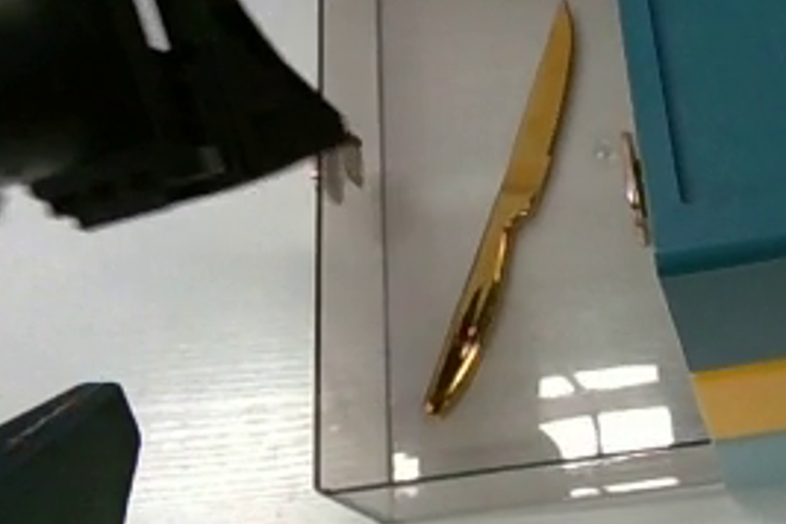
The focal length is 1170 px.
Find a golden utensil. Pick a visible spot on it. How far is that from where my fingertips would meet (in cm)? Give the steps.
Where the fingertips would meet: pixel (470, 411), depth ≈ 14.9 cm
Golden utensil: pixel (528, 166), depth ≈ 54.0 cm
Ahead = object depth − fingertip depth = 54.0 − 14.9 = 39.1 cm
Right of the fingertips ≈ 2.7 cm
Down from the fingertips ≈ -5.9 cm
Straight-line distance = √(ahead² + right² + down²) = √(39.1² + 2.7² + (-5.9)²) = 39.6 cm
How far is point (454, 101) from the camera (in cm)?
57.1
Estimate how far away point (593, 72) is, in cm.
55.7
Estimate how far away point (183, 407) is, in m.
0.543
